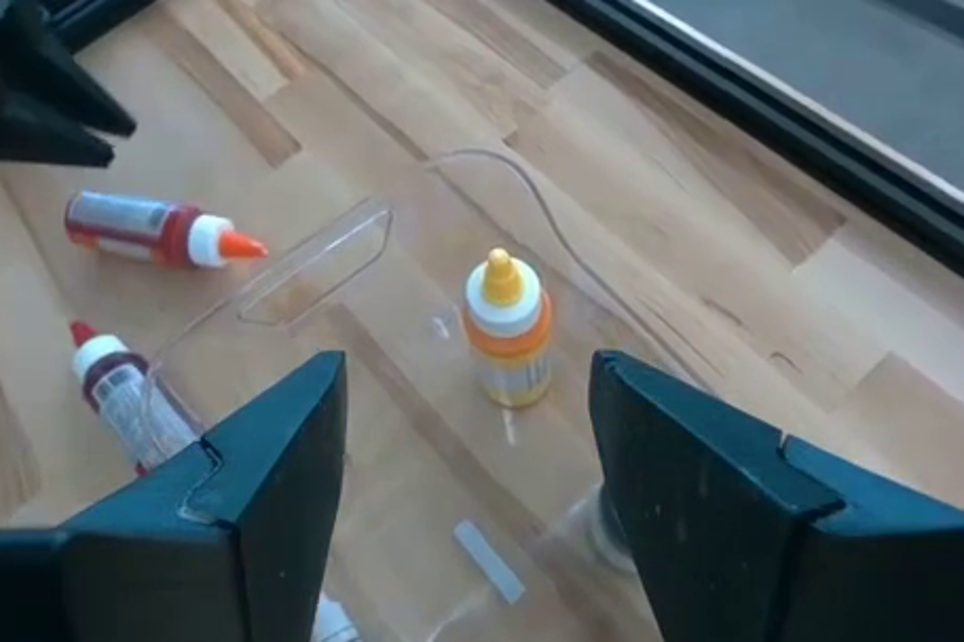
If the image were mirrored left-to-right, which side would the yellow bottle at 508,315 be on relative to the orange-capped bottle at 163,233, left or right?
Left.
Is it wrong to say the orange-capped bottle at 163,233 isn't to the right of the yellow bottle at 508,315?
No.
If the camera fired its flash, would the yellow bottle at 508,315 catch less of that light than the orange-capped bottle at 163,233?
No.
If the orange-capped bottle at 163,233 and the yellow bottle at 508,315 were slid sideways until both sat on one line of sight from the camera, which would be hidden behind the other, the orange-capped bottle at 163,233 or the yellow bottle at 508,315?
The orange-capped bottle.
